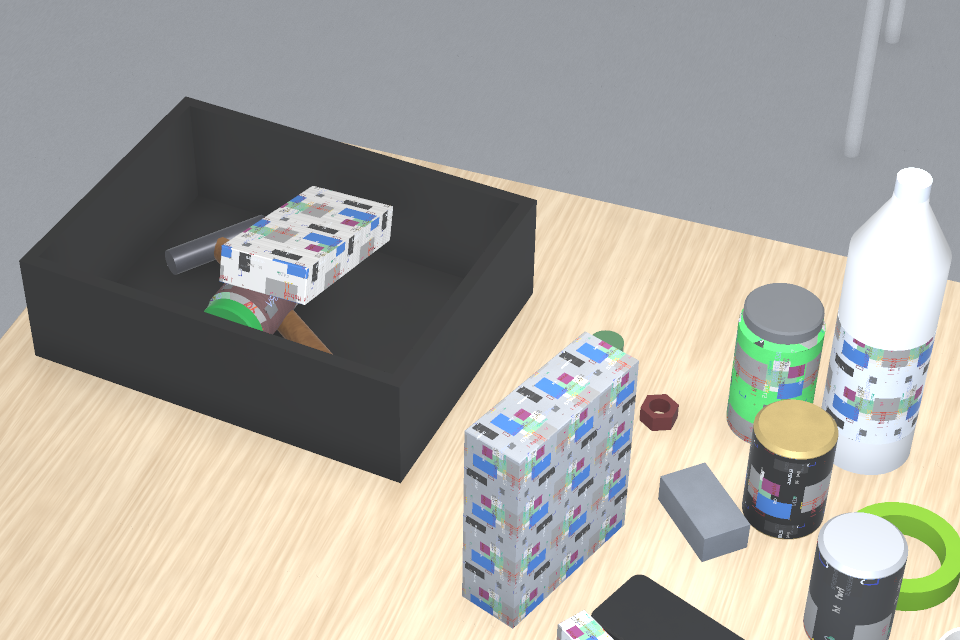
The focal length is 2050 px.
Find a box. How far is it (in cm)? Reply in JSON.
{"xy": [547, 477], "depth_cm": 167.0}
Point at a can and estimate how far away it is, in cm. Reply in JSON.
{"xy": [789, 469], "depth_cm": 177.0}
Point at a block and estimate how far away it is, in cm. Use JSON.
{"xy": [703, 512], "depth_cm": 181.4}
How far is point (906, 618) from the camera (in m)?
1.76
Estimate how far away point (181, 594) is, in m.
1.77
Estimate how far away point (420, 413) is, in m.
1.87
